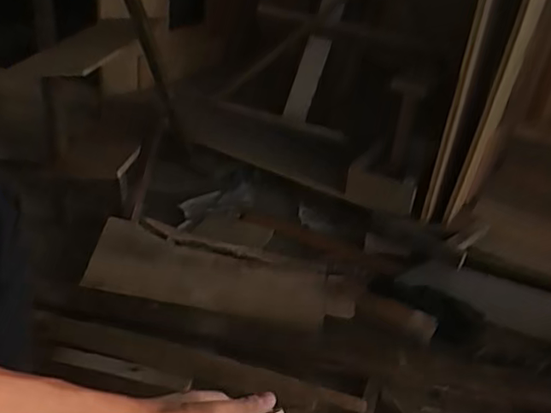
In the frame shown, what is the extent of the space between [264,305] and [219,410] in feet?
1.736

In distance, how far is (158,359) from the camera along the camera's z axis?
87.0 cm

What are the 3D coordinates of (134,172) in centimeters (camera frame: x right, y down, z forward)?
(-28.9, -6.9, 118.6)

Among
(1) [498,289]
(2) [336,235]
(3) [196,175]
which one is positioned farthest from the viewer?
(3) [196,175]

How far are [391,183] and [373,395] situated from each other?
0.534 meters

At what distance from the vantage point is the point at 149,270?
1002mm

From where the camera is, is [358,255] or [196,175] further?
[196,175]

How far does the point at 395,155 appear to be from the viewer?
1.330m

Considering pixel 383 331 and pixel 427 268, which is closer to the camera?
pixel 383 331

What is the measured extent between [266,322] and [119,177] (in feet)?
1.225

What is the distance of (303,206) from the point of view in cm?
128.5

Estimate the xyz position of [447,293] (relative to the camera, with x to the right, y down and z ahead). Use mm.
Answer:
(319, 161, 1077)

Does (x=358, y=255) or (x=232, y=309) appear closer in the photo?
(x=232, y=309)

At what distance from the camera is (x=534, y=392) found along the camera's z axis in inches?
34.61

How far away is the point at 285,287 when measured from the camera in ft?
3.436

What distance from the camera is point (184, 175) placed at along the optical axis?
4.635 ft

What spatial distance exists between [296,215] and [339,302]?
278mm

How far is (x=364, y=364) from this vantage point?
90.8 centimetres

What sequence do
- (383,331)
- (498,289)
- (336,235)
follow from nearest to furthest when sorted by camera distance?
(383,331)
(498,289)
(336,235)

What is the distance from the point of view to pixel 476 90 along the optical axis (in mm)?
1169

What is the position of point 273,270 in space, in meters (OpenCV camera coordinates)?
(-0.003, 0.118, 1.061)

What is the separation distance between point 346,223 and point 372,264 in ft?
0.435

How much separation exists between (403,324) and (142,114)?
0.720 metres
